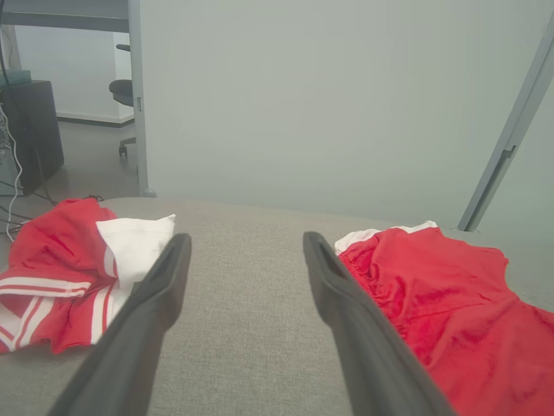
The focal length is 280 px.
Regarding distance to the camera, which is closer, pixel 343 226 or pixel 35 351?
pixel 35 351

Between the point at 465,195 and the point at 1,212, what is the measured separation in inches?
67.78

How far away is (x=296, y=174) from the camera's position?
841 mm

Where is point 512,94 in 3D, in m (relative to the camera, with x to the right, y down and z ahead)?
(0.600, -0.289, 0.760)

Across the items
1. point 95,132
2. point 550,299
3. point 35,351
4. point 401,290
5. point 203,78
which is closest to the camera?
point 35,351

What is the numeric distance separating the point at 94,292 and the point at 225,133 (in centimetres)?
60.2

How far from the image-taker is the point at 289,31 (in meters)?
0.689

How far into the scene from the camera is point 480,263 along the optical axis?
417 mm

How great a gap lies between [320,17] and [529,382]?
29.35 inches

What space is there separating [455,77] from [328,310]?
0.861 metres

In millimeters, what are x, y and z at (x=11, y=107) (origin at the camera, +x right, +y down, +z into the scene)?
(-1105, -424, 1073)

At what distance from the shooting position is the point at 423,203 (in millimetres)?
885

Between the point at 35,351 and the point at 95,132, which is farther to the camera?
the point at 95,132

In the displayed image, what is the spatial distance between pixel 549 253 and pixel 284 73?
26.11 inches

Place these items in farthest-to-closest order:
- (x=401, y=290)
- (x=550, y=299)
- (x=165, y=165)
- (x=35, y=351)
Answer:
(x=165, y=165), (x=550, y=299), (x=401, y=290), (x=35, y=351)

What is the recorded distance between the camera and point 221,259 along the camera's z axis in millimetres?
360

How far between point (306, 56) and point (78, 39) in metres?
2.793

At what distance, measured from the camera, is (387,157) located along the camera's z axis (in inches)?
32.42

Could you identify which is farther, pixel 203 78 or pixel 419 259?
pixel 203 78

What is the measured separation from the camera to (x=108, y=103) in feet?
8.821

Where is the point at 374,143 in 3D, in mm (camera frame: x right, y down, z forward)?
(264, -175, 806)

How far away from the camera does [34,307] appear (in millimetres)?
221

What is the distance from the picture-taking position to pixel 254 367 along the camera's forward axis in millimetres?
236
